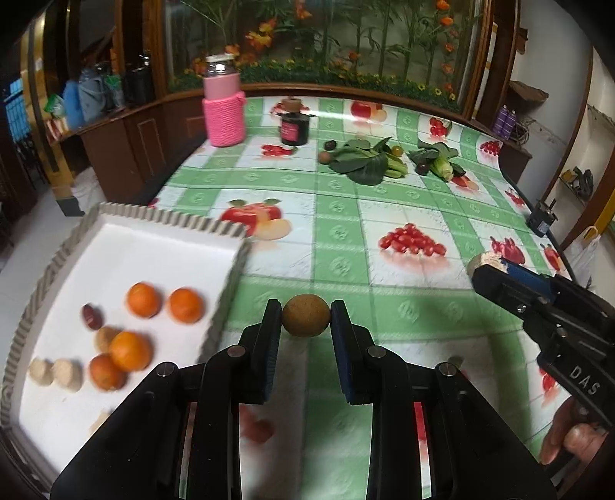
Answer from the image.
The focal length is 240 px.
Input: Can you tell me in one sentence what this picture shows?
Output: A black gripper holds a small round brown object over a table with a patterned cloth, with a tray of fruit-like items on the left, leafy greens and a bottle towards the back, and another black device with a hand beside it on the right.
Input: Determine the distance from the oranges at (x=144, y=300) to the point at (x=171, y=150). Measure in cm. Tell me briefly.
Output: ~140.2 centimeters
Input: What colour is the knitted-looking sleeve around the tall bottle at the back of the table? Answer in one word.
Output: Pink
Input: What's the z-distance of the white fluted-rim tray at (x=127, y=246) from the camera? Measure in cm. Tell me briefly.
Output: 22.1 centimeters or so.
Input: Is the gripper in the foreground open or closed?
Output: Nearly closed, around a round object
